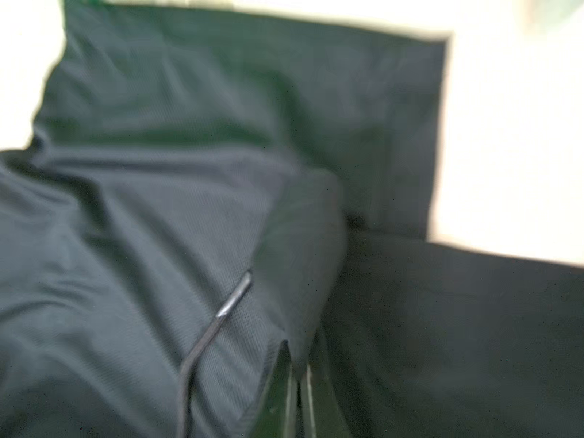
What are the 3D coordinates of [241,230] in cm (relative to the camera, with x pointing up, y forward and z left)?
(-0.6, 14.7, 3.0)

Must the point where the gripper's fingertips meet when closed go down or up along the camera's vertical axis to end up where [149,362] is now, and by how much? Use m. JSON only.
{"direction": "down", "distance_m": 0.032}

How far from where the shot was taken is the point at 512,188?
12.0 cm

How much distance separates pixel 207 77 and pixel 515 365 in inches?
8.79

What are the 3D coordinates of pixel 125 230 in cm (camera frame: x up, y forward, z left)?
(-0.7, 16.4, 10.9)

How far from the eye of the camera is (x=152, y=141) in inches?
6.43

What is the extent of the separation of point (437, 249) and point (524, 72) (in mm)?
94

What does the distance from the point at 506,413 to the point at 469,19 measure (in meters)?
0.18

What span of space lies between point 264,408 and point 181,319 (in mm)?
105

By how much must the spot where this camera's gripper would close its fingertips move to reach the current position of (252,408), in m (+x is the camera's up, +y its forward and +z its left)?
(-0.043, 0.035, 0.024)

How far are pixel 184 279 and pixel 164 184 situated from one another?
5.8cm

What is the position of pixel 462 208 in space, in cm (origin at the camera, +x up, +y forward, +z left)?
(0.5, 12.5, -8.8)

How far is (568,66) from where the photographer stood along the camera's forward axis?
0.12 m

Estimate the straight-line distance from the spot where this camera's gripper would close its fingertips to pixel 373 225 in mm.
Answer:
72

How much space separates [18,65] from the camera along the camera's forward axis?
0.21 meters

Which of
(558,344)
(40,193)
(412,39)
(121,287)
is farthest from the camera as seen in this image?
(40,193)

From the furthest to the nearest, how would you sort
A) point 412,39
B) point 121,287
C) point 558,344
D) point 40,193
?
point 40,193 > point 121,287 > point 412,39 > point 558,344

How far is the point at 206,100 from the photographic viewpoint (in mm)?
159

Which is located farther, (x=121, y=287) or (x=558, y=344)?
(x=121, y=287)

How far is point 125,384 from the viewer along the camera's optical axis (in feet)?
0.51

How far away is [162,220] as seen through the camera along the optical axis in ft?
0.52

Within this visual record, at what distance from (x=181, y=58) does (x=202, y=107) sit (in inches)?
1.52

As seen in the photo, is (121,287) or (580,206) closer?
(580,206)

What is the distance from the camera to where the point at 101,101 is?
0.598 ft

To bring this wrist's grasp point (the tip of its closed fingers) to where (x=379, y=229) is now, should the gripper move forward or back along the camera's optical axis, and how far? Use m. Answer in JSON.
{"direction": "forward", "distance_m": 0.036}

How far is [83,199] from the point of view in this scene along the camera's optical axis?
16.8 centimetres

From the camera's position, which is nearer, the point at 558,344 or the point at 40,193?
the point at 558,344
